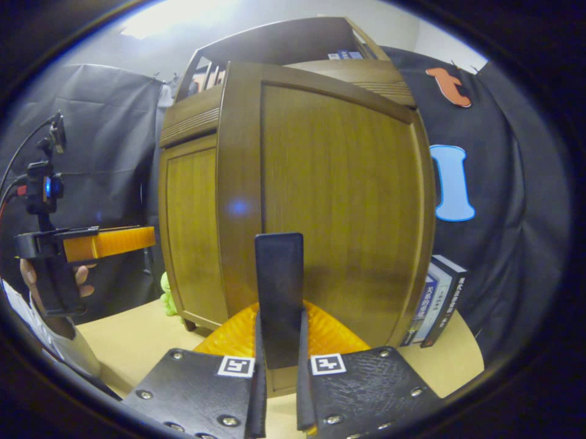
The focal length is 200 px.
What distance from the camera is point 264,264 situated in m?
0.114

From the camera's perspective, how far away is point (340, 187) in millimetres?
164

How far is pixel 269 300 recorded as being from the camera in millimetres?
113

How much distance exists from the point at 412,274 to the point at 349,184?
0.462 ft

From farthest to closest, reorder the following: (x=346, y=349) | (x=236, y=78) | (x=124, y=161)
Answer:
(x=124, y=161), (x=236, y=78), (x=346, y=349)

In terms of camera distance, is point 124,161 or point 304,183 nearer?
point 304,183

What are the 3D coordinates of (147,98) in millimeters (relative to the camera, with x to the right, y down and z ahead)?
(-318, -316, 262)

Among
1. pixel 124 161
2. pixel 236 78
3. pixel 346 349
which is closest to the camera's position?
pixel 346 349

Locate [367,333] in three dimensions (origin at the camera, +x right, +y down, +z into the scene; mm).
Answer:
(92, 154, 186)

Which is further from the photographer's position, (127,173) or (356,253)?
(127,173)

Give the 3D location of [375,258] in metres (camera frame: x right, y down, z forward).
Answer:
(0.082, 0.043, 0.178)

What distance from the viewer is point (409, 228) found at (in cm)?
17.2

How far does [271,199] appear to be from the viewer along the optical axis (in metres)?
0.150

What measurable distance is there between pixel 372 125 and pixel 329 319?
0.200 meters

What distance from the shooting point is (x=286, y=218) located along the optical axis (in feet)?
0.507

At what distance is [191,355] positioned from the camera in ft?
0.191

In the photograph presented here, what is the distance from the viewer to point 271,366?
0.107m

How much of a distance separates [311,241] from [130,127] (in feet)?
1.496

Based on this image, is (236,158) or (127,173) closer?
(236,158)

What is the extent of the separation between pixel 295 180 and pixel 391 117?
144mm

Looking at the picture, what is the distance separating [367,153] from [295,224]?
0.103 metres

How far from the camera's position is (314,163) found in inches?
6.19

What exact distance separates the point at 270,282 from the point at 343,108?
0.608 ft
